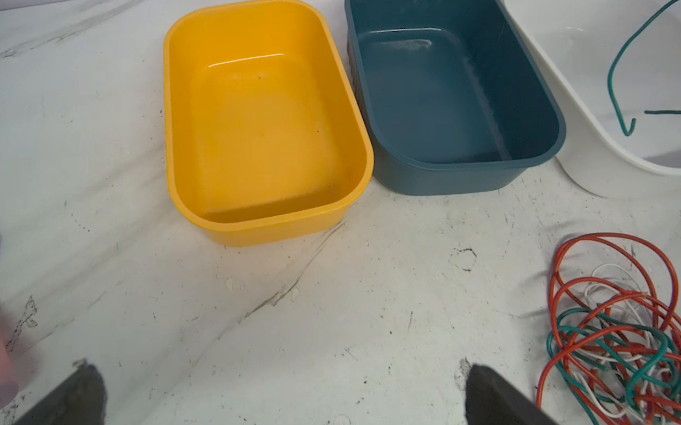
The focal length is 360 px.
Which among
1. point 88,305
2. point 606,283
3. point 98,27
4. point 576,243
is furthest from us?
point 98,27

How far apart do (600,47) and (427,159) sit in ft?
0.905

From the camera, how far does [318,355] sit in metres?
0.287

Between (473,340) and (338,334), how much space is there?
0.343 feet

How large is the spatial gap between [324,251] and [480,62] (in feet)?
0.893

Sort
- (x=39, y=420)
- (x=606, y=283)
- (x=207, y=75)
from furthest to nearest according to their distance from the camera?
(x=207, y=75) > (x=606, y=283) > (x=39, y=420)

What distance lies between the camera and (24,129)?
338 millimetres

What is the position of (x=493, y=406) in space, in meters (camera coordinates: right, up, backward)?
(0.035, -0.042, -0.095)

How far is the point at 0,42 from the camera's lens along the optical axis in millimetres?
386

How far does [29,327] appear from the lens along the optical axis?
26.5 cm

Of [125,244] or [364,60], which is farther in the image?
[364,60]

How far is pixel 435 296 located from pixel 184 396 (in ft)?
0.684

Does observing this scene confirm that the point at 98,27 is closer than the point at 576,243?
No

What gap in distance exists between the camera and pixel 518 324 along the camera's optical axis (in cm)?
31.9

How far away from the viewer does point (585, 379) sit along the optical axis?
30.3 centimetres

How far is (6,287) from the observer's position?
27.4 centimetres

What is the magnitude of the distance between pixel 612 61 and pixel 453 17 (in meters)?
0.188

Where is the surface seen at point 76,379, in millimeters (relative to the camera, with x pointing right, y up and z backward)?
(-61, -36, -78)

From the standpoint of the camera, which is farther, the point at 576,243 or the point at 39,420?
the point at 576,243

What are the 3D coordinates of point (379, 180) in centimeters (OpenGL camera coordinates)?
(3.4, 3.0, -35.4)

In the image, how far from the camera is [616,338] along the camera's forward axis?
0.318 meters

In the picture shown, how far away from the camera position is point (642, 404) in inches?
11.51

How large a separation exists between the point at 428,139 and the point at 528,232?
0.120 m
